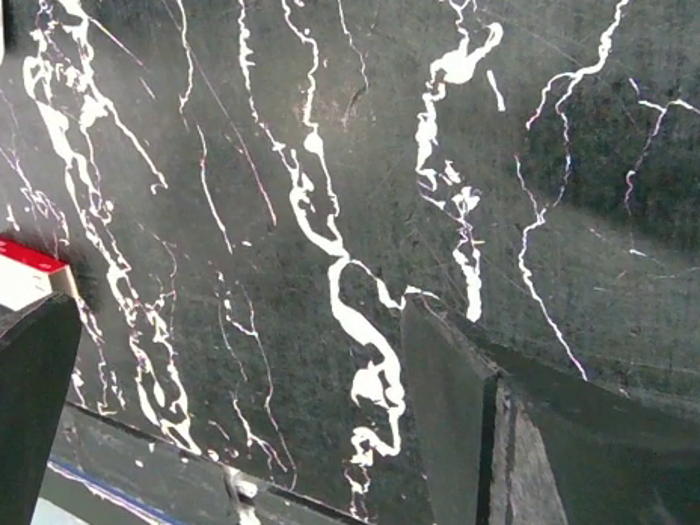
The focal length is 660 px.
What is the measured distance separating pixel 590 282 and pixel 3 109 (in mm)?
271

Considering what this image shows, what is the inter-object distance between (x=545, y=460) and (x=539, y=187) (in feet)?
0.39

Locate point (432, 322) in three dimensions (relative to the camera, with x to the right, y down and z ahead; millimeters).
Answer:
(15, 11, 127)

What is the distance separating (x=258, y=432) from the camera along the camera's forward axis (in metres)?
0.31

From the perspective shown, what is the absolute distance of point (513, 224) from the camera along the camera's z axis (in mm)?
195

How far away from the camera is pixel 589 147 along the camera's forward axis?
174 millimetres

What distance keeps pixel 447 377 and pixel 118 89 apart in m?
0.20

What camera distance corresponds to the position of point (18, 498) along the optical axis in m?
0.11

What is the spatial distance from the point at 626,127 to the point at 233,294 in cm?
16.5

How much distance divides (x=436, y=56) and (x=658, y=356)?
0.338ft

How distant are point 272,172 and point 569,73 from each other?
105 millimetres

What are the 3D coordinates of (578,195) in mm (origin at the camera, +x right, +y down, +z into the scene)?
(60, -18, 182)

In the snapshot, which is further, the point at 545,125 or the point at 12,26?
the point at 12,26

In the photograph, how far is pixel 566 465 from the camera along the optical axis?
7.4 cm

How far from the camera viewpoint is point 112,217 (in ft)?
0.96

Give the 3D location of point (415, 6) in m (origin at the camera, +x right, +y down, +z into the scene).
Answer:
(0.018, -0.070, 0.178)

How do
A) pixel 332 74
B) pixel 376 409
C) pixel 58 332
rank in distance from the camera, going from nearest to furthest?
pixel 58 332 < pixel 332 74 < pixel 376 409

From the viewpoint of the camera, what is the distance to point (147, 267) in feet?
0.97

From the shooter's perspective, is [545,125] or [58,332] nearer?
[58,332]

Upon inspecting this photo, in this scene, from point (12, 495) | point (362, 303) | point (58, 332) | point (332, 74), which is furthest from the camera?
point (362, 303)

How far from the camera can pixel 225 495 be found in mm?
359

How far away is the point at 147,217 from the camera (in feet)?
0.92
